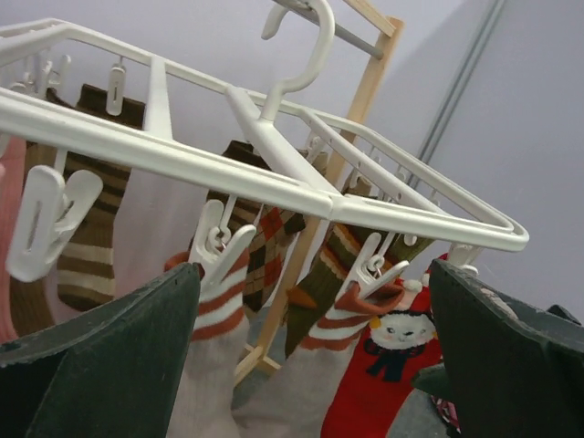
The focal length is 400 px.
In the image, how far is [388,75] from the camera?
79.9 centimetres

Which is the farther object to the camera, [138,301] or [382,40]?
[382,40]

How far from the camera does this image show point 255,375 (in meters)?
0.702

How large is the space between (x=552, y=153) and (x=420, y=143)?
0.929 feet

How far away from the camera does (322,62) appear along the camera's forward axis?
1.022 ft

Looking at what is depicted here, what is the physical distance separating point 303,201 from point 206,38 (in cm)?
45.8

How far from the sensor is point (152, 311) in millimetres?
109

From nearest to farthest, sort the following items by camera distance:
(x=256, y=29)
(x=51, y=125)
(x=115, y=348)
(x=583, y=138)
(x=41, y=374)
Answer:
(x=41, y=374) < (x=115, y=348) < (x=51, y=125) < (x=256, y=29) < (x=583, y=138)

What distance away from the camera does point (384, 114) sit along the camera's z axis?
33.29 inches

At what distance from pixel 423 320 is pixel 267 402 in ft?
0.431

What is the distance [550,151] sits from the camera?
0.762 meters

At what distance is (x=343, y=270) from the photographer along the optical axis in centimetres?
26.6

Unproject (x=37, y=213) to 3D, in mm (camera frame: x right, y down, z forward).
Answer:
(-117, -3, 189)

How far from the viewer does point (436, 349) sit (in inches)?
11.80

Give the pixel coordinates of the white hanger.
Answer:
(199, 164)

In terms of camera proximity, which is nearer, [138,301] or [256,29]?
[138,301]

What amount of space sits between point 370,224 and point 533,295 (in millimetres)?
773

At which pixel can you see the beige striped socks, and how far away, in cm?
(219,310), 24.2 cm

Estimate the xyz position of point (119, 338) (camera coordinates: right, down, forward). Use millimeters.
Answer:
(-39, 27, 92)
